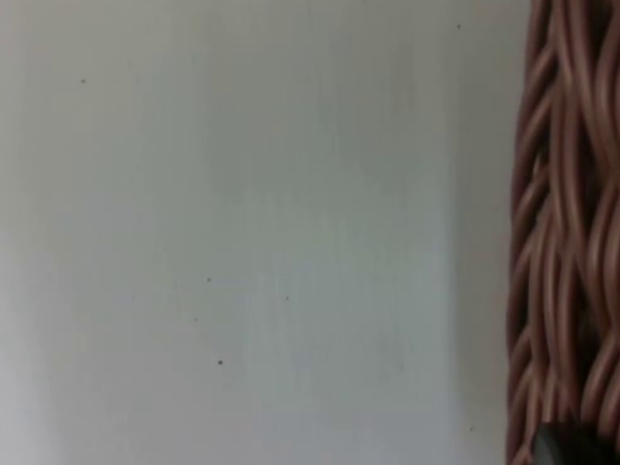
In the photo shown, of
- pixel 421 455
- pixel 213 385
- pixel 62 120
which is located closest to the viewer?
pixel 62 120

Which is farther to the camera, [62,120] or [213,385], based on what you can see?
[213,385]

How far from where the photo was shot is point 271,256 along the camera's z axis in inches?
8.95

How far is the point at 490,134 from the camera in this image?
0.245 metres

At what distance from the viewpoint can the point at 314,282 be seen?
23.4 centimetres

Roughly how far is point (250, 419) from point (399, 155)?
0.308 ft

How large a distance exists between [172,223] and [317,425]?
81 mm

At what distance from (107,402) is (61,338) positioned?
0.076 feet

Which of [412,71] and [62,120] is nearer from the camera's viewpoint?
[62,120]

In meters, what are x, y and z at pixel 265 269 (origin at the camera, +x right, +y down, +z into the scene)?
(-0.013, 0.011, 0.227)

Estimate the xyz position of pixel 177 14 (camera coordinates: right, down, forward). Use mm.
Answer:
(-35, -57, 206)

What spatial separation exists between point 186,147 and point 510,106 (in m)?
0.105

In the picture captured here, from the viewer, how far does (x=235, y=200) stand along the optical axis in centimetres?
22.0

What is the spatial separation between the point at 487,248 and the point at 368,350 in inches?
2.05

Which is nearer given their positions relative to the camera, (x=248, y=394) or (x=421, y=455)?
(x=248, y=394)

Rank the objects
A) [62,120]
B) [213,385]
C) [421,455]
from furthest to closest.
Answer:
[421,455] > [213,385] > [62,120]

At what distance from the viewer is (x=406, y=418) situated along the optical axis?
25.4cm

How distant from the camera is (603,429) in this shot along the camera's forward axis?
0.134m

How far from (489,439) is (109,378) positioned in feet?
0.441

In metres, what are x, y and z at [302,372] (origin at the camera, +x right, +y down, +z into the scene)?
(-0.002, 0.044, 0.238)

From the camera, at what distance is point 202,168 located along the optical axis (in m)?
0.216

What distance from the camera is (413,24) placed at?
22.9 cm

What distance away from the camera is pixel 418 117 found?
23.5 centimetres
